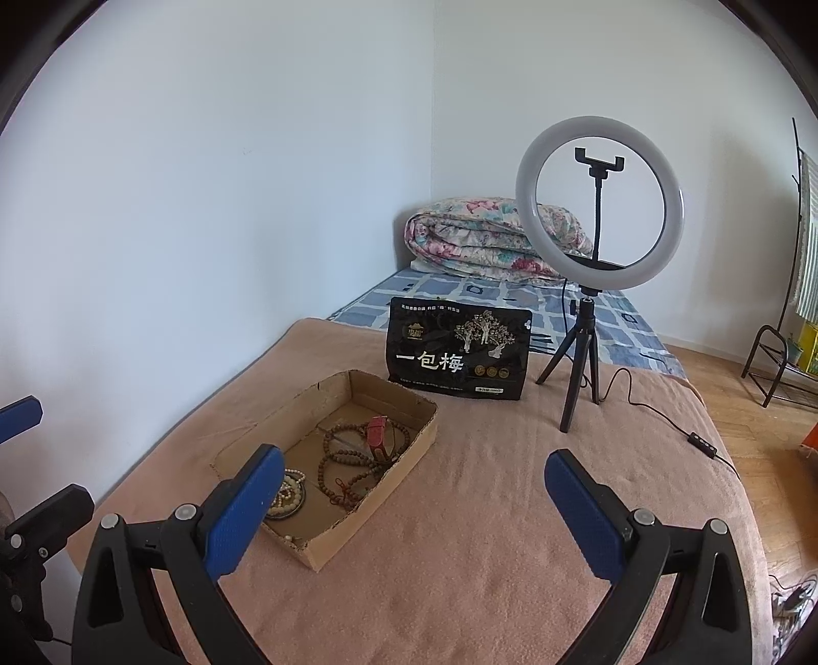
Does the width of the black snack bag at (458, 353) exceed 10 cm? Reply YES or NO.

YES

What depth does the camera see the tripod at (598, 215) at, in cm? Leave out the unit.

35.0

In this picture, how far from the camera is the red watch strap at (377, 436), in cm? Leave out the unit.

35.5

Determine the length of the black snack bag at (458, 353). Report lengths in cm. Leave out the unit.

23.7

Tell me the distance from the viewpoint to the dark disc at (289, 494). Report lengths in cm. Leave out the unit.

33.0

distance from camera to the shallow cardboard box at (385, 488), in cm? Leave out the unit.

32.4

